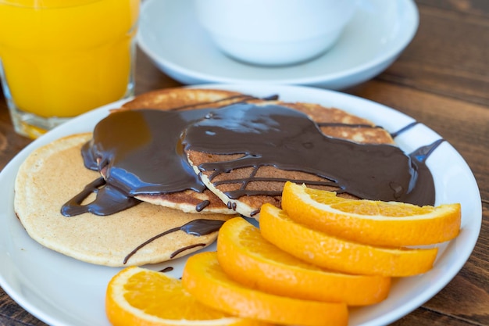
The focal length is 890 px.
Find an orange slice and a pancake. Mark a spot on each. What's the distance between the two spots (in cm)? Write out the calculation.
Orange slice: pixel (371, 218), depth ~ 35.7 cm
Pancake: pixel (95, 231), depth ~ 40.1 cm
Difference in the image plane ~ 11.8 cm
Depth difference = 40.1 - 35.7 = 4.4 cm
Distance = sqrt(difference in the image plane**2 + depth difference**2) = sqrt(11.8**2 + 4.4**2) = 12.6 cm
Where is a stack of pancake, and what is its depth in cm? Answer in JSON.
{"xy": [180, 207], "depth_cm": 40.3}
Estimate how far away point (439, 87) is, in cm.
55.9
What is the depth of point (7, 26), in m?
0.462
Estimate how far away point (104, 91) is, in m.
0.510
